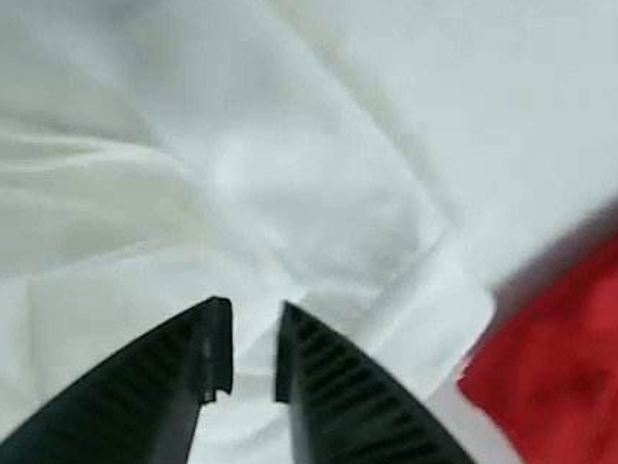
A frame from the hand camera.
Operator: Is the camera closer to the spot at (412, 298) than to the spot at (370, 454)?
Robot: No
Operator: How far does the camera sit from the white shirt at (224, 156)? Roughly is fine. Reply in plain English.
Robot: It's roughly 17 centimetres from the lens.
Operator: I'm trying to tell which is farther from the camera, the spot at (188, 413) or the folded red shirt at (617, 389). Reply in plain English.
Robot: The folded red shirt at (617, 389) is the more distant one.
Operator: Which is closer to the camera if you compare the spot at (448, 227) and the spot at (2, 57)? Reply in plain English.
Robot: The nearer one is the spot at (2, 57).
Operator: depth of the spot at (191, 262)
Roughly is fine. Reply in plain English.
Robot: It's 18 centimetres away.
